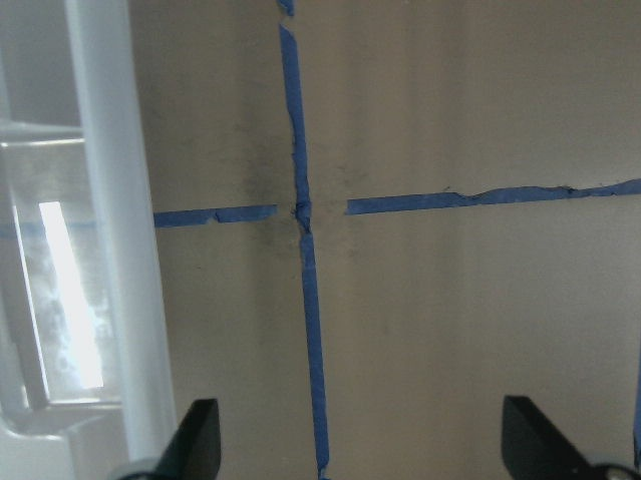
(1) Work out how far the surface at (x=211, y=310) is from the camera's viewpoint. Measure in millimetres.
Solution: 320 millimetres
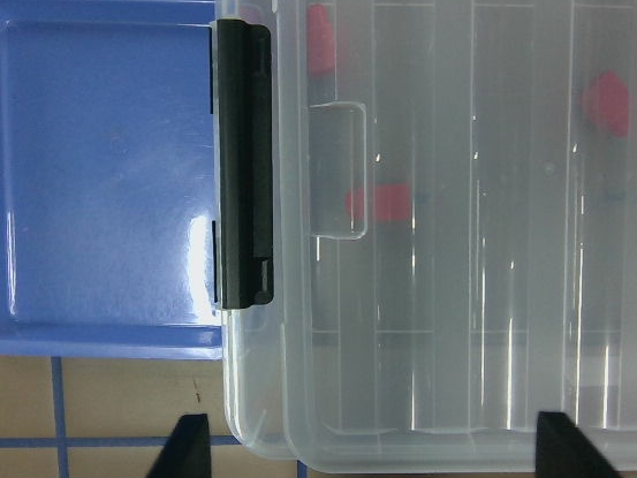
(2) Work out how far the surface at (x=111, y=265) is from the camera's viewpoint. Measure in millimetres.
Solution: 517 millimetres
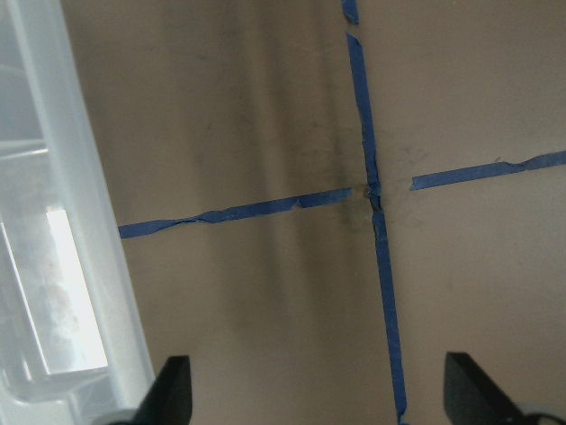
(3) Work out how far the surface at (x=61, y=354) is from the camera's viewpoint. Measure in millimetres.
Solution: 329 millimetres
